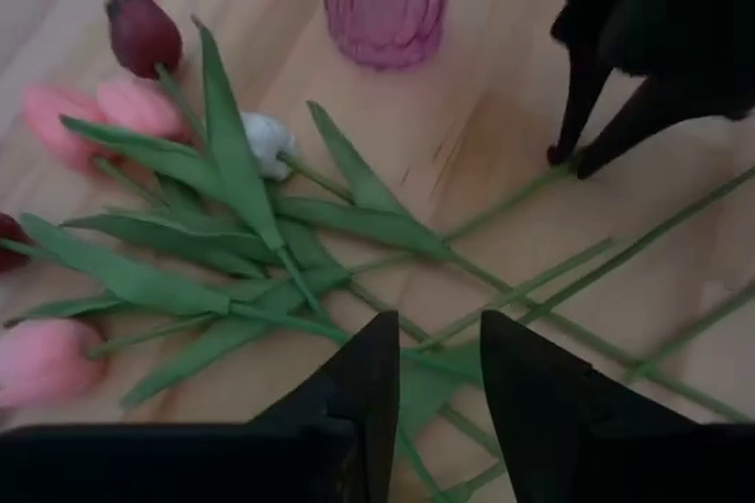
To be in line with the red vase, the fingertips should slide two centimetres left.
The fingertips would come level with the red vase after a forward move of eighteen centimetres.
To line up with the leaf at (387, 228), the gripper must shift left.
